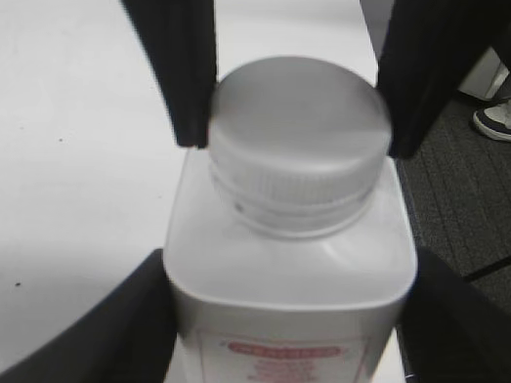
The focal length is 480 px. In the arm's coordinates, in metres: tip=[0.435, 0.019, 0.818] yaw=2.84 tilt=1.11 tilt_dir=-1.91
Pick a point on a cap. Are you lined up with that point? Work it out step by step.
Cap: pixel (301, 136)
Going straight down, the gripper lands at: (291, 286)
Gap right in the image ≈ -0.003 m
Gap up in the image ≈ 0.009 m
Image right, in the arm's axes = (cos(yaw), sin(yaw)) = (cos(2.84), sin(2.84)) = (-0.955, 0.297)
Image up, in the arm's axes = (-sin(yaw), cos(yaw)) = (-0.297, -0.955)
Move = gap right × image right + gap up × image up = -0.003 × (-0.955, 0.297) + 0.009 × (-0.297, -0.955) = (0.000, -0.009) m
Goal = tip + move = (0.435, 0.019) + (0.000, -0.009) = (0.435, 0.010) m
Distance to move = √(0.000² + (-0.009)²) = 0.009 m
Lined up (within 0.02 m)? 0.009 < 0.02, so yes
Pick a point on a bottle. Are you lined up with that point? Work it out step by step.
Bottle: pixel (290, 258)
Going straight down, the gripper lands at: (291, 286)
Gap right in the image ≈ -0.002 m
Gap up in the image ≈ -0.006 m (as if seen from straight overhead; perspective puts the point's pixel above the landing spot)
Image right, in the arm's axes = (cos(yaw), sin(yaw)) = (cos(2.84), sin(2.84)) = (-0.955, 0.297)
Image up, in the arm's axes = (-sin(yaw), cos(yaw)) = (-0.297, -0.955)
Move = gap right × image right + gap up × image up = -0.002 × (-0.955, 0.297) + (-0.006) × (-0.297, -0.955) = (0.004, 0.005) m
Goal = tip + move = (0.435, 0.019) + (0.004, 0.005) = (0.439, 0.024) m
Distance to move = √(0.004² + 0.005²) = 0.006 m
Lined up (within 0.02 m)? 0.006 < 0.02, so yes
